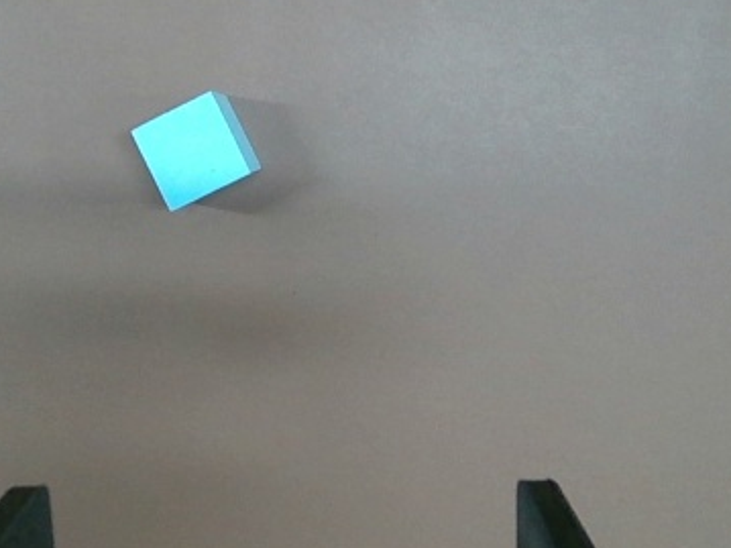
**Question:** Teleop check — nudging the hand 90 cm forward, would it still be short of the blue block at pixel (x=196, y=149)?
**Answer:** No.

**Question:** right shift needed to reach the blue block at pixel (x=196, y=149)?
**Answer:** No.

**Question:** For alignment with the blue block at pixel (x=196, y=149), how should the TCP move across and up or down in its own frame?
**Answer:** 7.7 cm to the left / 5.5 cm up.

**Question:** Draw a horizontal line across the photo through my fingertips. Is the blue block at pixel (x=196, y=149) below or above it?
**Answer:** Above.

